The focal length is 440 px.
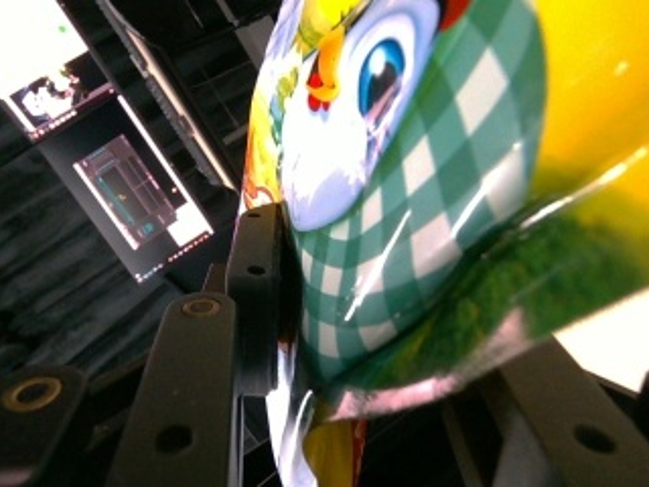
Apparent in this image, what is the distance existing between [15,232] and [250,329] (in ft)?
6.944

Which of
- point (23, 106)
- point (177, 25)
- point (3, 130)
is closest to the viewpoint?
point (177, 25)

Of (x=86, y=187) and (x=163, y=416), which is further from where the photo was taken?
(x=86, y=187)

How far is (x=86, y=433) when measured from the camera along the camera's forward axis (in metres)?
0.059

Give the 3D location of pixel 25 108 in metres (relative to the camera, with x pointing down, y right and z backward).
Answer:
(-0.461, -1.021, -1.433)

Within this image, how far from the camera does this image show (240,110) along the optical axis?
1.812 meters

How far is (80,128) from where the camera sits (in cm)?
149.3

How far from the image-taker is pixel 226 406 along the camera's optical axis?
0.185ft

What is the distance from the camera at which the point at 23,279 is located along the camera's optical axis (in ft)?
5.912

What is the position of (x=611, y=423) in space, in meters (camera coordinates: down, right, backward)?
(0.022, 0.036, -0.057)

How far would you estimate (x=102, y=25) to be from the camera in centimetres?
167.8

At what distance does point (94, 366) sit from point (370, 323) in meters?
2.210

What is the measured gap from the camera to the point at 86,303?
6.190ft

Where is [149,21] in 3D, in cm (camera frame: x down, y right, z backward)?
(-51.5, -40.7, -99.3)

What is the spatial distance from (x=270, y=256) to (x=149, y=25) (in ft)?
3.626

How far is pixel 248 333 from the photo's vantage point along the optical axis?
0.091 m

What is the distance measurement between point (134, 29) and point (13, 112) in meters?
0.786

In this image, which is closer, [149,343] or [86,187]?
[86,187]

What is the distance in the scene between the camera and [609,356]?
1.228ft

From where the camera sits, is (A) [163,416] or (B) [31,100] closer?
(A) [163,416]

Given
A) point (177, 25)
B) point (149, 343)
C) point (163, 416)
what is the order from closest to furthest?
point (163, 416)
point (177, 25)
point (149, 343)

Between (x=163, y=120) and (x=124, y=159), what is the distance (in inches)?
9.80

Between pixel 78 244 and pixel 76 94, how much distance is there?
2.217 feet
